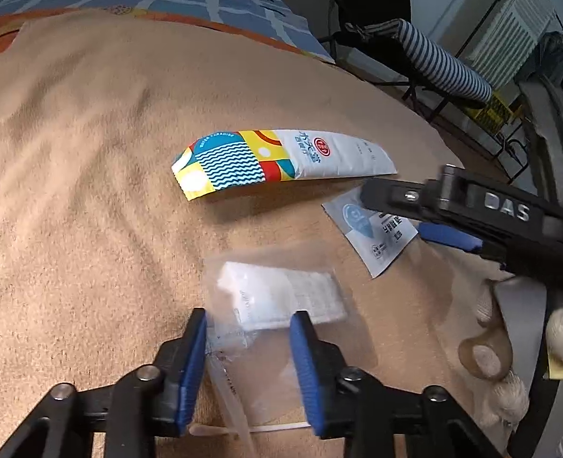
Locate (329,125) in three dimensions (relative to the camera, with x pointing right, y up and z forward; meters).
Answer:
(0.047, 0.096, 0.259)

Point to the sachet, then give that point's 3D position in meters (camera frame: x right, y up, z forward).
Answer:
[374,233], at (0.066, -0.003, 0.200)

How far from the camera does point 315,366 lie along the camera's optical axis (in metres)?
0.082

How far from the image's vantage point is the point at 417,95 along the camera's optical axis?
1.821 m

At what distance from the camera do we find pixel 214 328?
11.6 cm

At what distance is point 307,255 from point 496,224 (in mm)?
102

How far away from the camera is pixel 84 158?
13.0 centimetres

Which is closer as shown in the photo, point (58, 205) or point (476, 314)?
point (58, 205)

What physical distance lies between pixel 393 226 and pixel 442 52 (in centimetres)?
92.2

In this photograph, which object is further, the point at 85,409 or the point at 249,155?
the point at 249,155

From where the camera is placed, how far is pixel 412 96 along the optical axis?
125.7 centimetres

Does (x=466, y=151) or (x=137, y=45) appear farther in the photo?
(x=466, y=151)

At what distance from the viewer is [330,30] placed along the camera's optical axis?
3.411ft

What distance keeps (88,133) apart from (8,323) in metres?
0.116

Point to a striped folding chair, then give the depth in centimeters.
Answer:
(436, 58), 74.1 centimeters

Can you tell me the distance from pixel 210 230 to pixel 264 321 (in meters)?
0.053

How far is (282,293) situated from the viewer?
13.5 centimetres

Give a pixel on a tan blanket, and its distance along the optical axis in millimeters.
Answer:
(35,191), 108 millimeters

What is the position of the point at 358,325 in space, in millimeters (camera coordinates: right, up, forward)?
(44, -53, 152)

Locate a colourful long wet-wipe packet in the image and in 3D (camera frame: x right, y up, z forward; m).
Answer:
[280,160], at (0.000, 0.039, 0.164)

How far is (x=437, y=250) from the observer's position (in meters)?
0.233
